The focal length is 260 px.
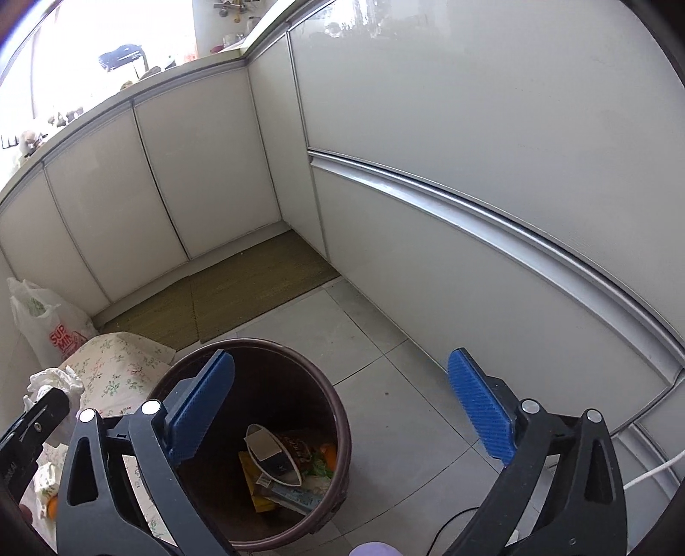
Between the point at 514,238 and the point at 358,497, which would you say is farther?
the point at 358,497

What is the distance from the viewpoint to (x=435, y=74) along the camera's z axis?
201 millimetres

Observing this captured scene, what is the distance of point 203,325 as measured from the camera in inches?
28.94

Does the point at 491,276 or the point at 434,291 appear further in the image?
the point at 434,291

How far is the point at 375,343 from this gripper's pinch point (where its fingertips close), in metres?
0.52

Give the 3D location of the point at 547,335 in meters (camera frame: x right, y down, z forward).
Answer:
(0.222, 0.061, 0.218)

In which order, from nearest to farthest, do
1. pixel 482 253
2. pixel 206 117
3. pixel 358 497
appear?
pixel 482 253
pixel 358 497
pixel 206 117

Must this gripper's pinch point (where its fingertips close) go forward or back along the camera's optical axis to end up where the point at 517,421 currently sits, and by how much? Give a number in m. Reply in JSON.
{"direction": "back", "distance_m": 0.071}

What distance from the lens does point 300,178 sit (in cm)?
66.2

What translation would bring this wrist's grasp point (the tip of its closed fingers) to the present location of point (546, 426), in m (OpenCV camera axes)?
(0.058, 0.006, -0.079)

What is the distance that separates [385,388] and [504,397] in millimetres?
500

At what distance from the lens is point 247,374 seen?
0.33m

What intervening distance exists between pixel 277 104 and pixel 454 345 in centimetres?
69.5

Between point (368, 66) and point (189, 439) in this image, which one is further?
point (368, 66)

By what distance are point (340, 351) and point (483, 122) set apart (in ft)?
1.82

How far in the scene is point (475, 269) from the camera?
0.29 m

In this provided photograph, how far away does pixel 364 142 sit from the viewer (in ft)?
1.20

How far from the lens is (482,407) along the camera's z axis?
0.07 meters

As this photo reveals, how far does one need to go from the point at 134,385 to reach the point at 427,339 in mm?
522

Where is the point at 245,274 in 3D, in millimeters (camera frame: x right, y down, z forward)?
(-349, -17, 906)

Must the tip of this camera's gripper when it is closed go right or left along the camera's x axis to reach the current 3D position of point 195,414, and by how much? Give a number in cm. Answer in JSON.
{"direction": "left", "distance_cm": 5.0}

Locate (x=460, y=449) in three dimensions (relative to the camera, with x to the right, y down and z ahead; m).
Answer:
(0.226, 0.328, 0.393)

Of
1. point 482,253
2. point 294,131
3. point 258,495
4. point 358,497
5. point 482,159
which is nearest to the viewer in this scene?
point 482,159

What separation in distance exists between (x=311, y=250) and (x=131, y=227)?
685mm

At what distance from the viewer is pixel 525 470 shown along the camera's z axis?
0.124 feet

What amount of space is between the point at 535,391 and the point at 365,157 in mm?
418

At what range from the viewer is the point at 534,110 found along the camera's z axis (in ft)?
0.46
